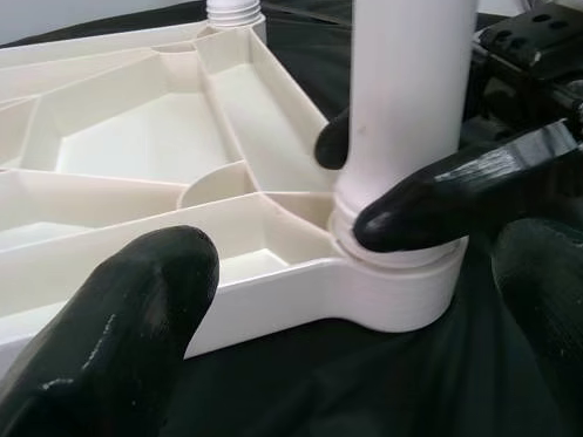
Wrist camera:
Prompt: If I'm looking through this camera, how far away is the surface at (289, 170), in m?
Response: Approximately 0.226 meters.

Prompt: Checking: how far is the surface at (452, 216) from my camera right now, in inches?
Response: Approximately 5.0 inches.

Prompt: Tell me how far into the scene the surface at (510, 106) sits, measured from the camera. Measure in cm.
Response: About 15.7 centimeters.

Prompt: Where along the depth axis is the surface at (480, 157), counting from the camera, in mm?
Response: It's roughly 126 millimeters from the lens.

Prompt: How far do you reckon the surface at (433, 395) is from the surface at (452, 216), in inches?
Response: Just about 2.3 inches.

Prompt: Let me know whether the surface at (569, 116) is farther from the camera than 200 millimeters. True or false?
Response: False.

